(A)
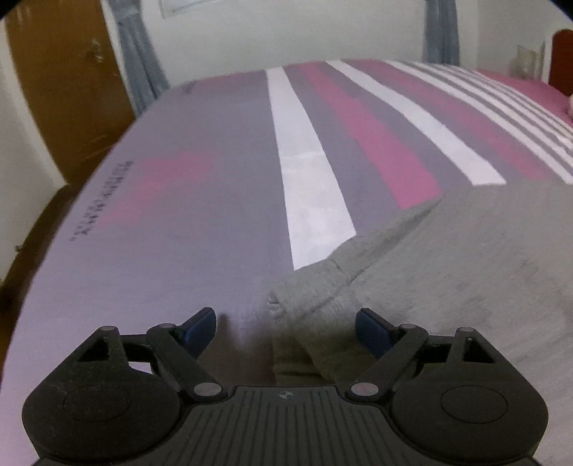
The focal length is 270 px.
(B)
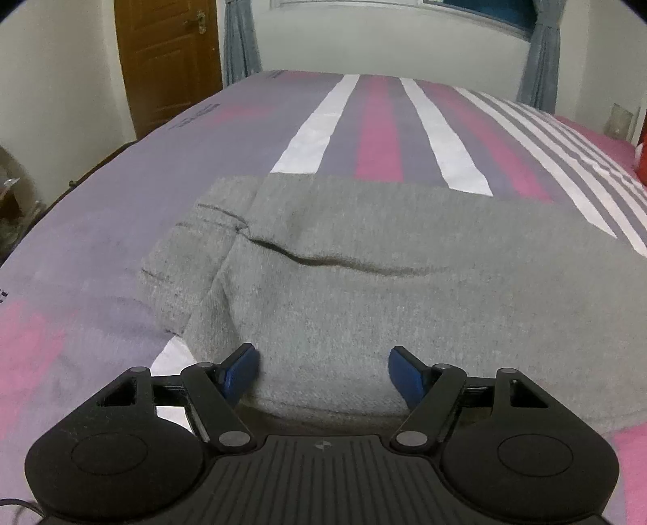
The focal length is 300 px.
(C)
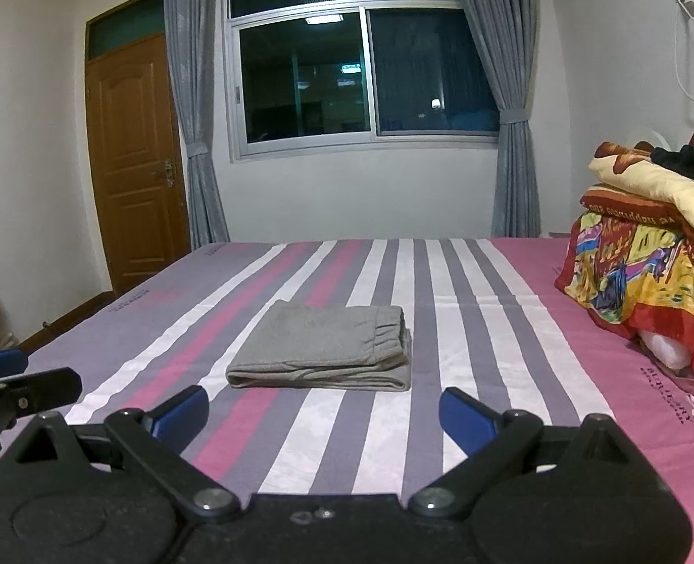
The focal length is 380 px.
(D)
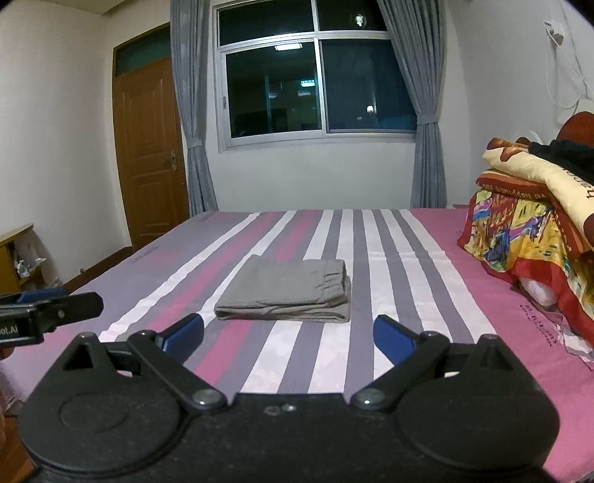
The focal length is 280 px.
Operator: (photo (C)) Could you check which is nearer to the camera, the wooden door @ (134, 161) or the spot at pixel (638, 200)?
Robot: the spot at pixel (638, 200)
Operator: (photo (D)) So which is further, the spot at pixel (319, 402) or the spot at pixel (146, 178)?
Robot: the spot at pixel (146, 178)
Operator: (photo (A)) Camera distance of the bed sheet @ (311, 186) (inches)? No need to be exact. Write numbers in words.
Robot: eleven inches
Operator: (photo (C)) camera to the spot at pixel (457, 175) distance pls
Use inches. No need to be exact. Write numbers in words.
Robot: seventy-nine inches
